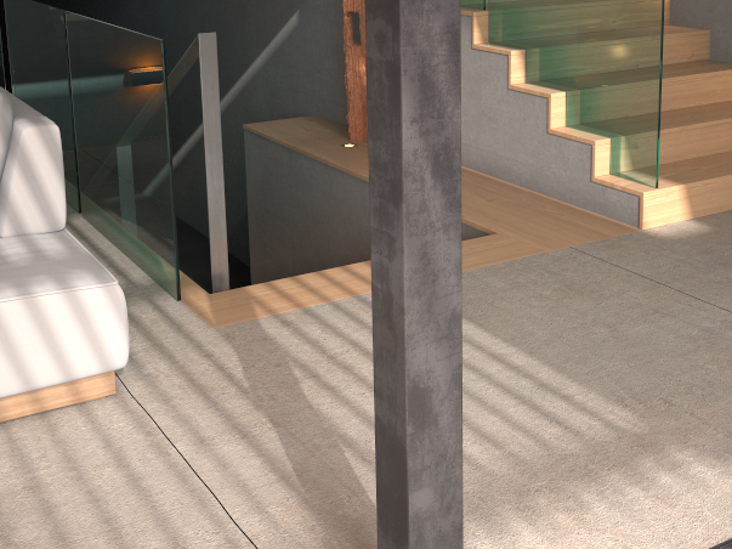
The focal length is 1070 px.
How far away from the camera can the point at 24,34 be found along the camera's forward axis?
5645mm

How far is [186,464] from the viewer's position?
116 inches

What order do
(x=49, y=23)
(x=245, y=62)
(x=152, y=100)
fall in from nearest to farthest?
1. (x=152, y=100)
2. (x=49, y=23)
3. (x=245, y=62)

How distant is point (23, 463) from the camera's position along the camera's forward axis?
297 cm

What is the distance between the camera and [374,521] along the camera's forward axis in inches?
105

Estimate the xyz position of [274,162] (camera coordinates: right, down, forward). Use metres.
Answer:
(-0.58, -0.71, 6.77)

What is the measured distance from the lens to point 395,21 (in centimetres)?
177

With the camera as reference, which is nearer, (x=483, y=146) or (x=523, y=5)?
(x=523, y=5)

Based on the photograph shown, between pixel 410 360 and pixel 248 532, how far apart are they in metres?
0.88

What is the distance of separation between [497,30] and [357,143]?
1312 millimetres

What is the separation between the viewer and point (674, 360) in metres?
3.46

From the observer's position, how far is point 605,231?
473cm

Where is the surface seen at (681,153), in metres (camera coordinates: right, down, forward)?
(1.54, -0.59, 5.18)

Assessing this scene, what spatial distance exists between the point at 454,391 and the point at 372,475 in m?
0.88

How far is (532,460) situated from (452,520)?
822 millimetres

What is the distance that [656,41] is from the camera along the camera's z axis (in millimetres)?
4535

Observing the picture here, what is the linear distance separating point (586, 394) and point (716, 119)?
2547 millimetres

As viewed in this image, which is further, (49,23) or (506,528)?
(49,23)

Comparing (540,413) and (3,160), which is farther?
(3,160)

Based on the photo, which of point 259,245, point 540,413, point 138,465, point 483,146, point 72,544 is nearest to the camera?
point 72,544

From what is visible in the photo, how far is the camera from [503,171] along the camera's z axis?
18.3 feet

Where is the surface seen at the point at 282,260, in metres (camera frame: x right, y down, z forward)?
(-0.54, -0.09, 6.94)

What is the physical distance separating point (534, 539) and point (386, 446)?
65 centimetres
